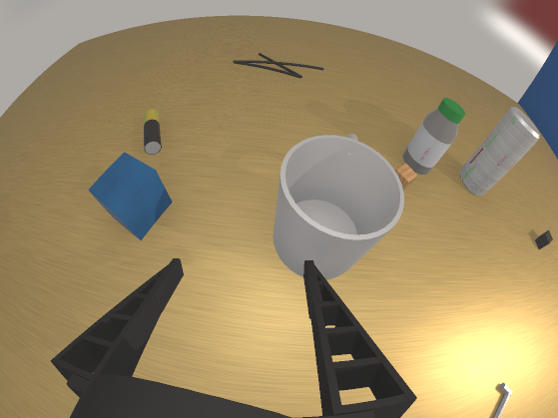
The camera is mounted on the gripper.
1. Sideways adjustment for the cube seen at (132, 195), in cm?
left: 9.4
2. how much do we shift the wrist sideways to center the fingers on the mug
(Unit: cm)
right: 7.6
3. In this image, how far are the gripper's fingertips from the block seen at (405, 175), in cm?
20.4
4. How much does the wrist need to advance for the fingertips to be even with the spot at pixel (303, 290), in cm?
3.9
